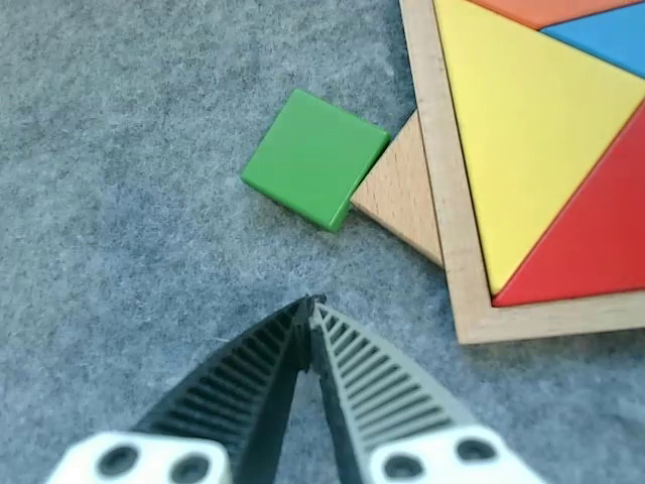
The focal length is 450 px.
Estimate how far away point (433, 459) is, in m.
0.072
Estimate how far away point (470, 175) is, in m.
0.132
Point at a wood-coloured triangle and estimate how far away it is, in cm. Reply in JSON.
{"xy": [400, 194], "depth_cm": 13.8}
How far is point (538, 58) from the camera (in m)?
0.131
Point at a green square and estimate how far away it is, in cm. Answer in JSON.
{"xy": [314, 157], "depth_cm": 14.5}
